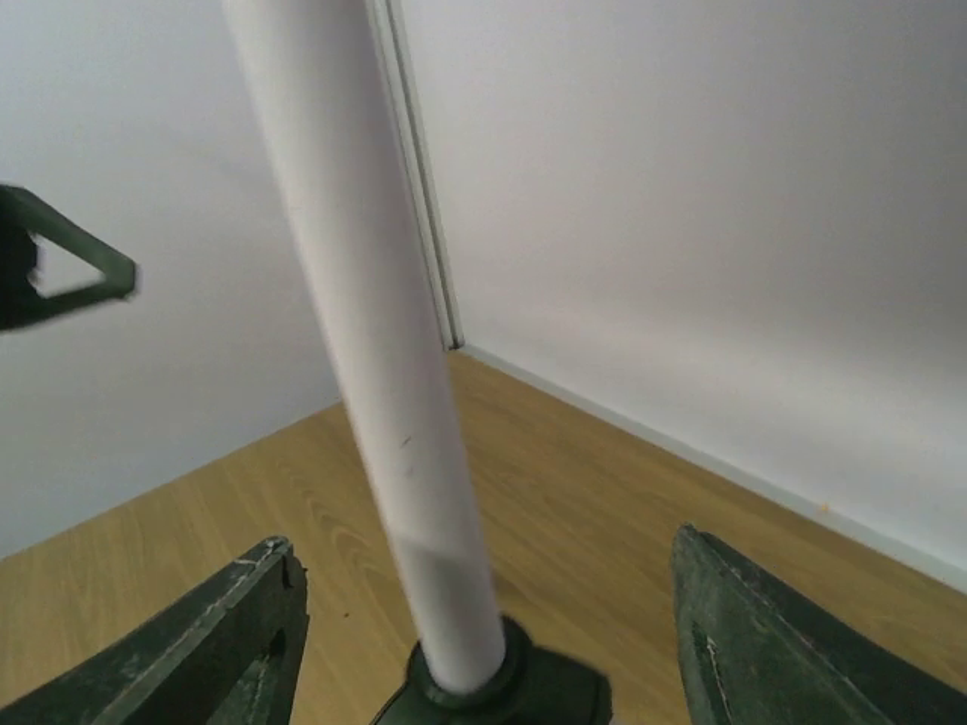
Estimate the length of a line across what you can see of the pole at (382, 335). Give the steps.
Real size ≈ 1.9 cm
Edge pixels: (329, 351), (435, 320)
Size in pixels = √((435 − 329)² + (351 − 320)²) = 110 px
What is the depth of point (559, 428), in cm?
63.8
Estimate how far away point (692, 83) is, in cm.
44.5
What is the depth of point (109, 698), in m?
0.052
